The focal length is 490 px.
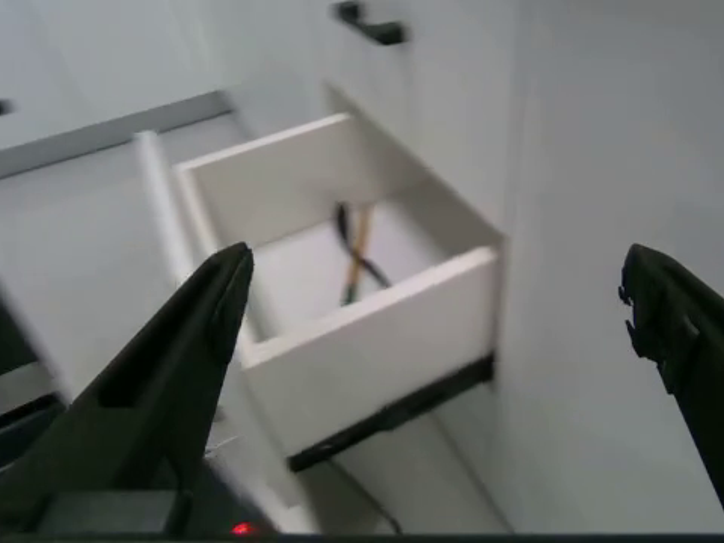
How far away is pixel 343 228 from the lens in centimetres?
65.2

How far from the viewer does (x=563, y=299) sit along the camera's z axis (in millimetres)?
313

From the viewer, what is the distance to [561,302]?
31.6cm

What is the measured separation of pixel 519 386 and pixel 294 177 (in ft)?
1.22

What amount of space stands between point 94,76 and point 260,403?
145.7 cm

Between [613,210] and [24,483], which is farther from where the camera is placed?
[613,210]

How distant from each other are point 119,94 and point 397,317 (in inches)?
58.55

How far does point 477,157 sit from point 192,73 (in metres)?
1.44

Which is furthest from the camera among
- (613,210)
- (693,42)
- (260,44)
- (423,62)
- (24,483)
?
(260,44)

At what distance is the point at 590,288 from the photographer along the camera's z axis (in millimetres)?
281

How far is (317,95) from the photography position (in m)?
0.67

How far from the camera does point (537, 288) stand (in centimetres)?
33.8

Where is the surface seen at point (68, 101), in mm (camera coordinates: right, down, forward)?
(-850, -495, 1503)

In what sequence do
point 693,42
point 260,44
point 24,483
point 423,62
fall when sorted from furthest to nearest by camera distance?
point 260,44
point 423,62
point 693,42
point 24,483

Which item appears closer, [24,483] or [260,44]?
[24,483]

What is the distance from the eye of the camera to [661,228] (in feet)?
0.70

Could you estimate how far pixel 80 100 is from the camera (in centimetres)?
150.8

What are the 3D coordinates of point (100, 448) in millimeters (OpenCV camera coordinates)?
(-36, 24, 71)

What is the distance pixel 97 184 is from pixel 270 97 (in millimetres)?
857

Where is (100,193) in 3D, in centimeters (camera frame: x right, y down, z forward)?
(-77.4, -23.1, 153.1)

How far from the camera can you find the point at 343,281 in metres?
0.60

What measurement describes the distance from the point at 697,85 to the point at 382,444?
0.73m

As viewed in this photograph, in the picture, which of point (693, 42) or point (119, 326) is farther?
point (119, 326)
